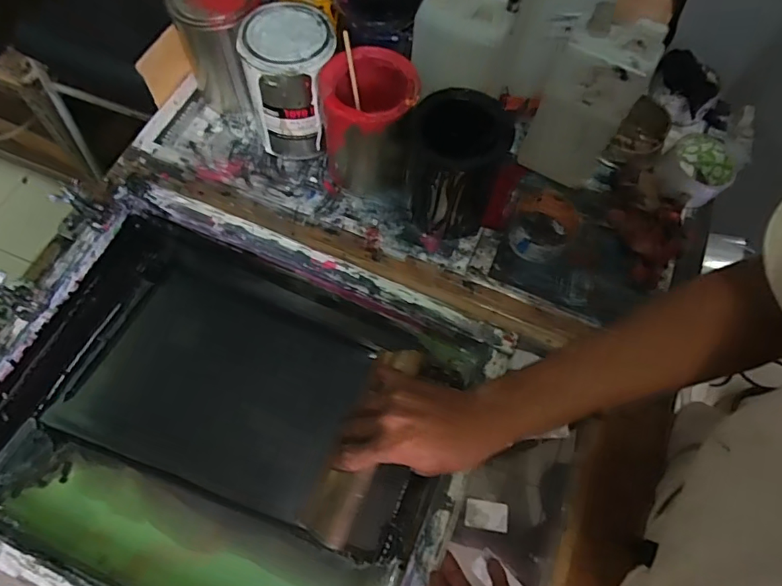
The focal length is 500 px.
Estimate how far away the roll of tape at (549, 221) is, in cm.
63.4
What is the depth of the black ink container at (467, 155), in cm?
58.8
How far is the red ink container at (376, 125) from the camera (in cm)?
60.2
